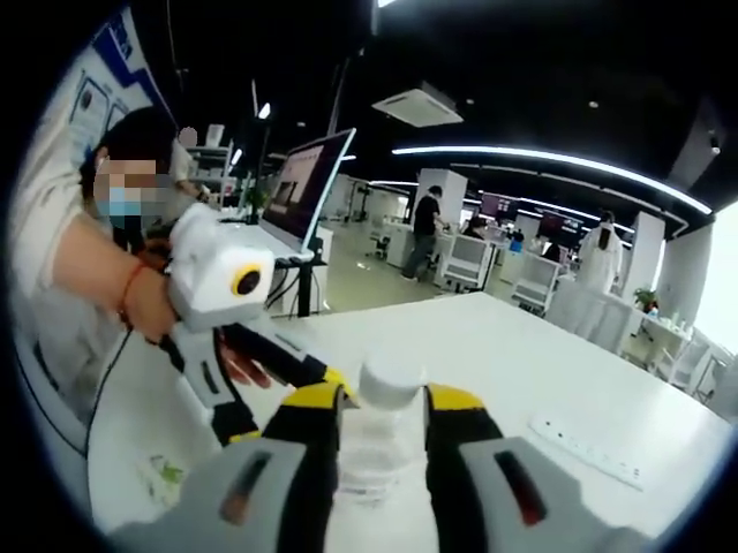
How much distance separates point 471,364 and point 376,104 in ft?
11.009

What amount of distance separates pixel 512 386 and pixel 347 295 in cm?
238.3

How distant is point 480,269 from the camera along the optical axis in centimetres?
257.7

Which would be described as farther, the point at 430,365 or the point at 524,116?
the point at 524,116

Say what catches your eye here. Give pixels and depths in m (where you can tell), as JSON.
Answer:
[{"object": "bottle", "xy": [375, 444]}, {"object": "white power strip", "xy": [588, 452]}, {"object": "monitor", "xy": [306, 184], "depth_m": 0.450}]

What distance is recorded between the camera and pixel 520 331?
621 millimetres

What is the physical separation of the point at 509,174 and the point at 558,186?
4.244ft

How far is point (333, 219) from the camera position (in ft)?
17.855

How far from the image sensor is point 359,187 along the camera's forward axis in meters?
5.445

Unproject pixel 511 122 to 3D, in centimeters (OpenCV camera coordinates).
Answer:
(185.6, -222.6, 249.8)

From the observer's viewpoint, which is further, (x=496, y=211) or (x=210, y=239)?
(x=496, y=211)

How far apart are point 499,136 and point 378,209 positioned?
3.261 metres

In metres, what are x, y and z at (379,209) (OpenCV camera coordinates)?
(0.008, -1.695, 5.587)

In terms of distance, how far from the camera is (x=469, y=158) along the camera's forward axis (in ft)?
15.846

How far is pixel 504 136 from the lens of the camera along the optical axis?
3.017 meters

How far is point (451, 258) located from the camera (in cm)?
270.8

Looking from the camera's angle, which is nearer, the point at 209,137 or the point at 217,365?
the point at 217,365

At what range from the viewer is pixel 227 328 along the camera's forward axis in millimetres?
166
